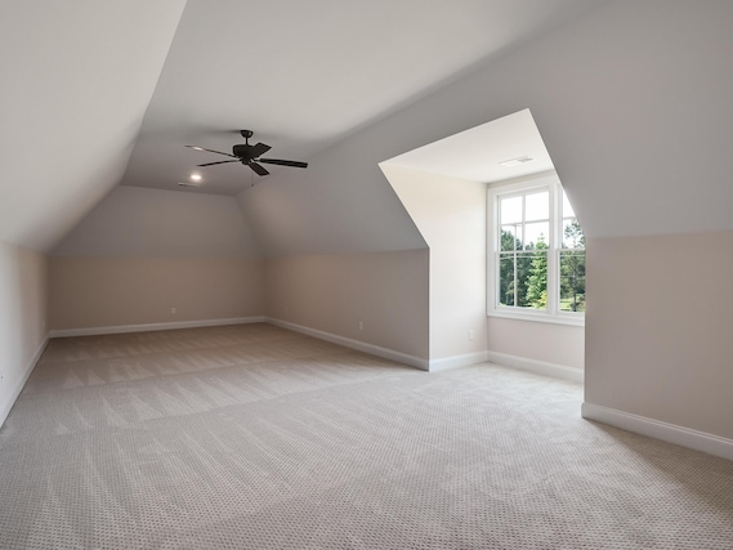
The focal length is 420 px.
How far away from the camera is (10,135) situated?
2.06 meters

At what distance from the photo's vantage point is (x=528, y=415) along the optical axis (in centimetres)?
369

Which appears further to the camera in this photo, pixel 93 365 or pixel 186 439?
pixel 93 365

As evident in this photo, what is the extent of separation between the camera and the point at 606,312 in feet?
11.4

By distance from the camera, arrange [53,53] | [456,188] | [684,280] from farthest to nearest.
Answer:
[456,188], [684,280], [53,53]

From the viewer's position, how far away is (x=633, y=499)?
7.84 feet

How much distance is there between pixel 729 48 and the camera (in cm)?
214

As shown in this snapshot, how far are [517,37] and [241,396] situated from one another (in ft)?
12.6

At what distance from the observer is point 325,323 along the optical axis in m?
7.38

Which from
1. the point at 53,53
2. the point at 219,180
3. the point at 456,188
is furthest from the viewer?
the point at 219,180

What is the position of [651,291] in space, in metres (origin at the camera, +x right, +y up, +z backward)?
(2.18, -0.13, -3.24)

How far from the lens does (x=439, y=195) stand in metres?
5.24

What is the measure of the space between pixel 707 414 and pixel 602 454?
792mm

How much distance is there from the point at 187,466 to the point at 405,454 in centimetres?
146

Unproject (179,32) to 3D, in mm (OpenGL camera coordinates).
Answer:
(-1156, 1498, -2579)

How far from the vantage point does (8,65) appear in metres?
1.57

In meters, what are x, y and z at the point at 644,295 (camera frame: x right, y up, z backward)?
(2.16, -0.16, -3.27)

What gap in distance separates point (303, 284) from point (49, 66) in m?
6.43

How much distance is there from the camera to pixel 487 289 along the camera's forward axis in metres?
5.76

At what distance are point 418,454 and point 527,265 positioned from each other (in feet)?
10.6

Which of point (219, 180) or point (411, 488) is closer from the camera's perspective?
point (411, 488)

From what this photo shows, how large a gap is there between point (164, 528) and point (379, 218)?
163 inches

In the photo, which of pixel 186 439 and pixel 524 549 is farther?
pixel 186 439
